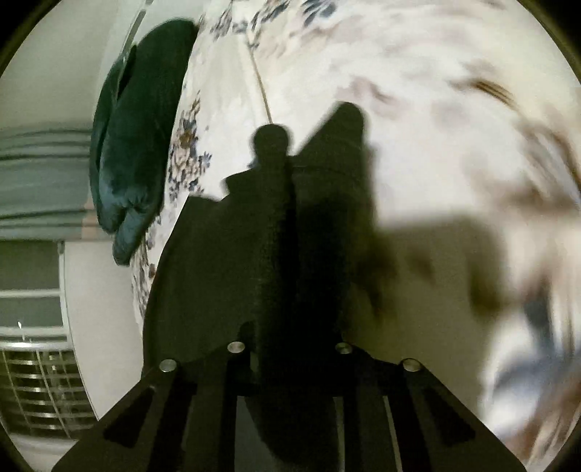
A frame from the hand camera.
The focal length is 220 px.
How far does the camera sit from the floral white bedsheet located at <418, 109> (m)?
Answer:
0.09m from the camera.
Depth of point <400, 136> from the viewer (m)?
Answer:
Point <400, 136> sits about 0.10m away.
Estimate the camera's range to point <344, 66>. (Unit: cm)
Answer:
Looks like 13cm.
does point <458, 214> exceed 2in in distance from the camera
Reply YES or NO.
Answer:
YES
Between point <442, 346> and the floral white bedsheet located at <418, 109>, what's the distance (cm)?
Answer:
Just about 13cm.
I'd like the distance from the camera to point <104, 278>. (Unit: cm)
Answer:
About 103cm from the camera.
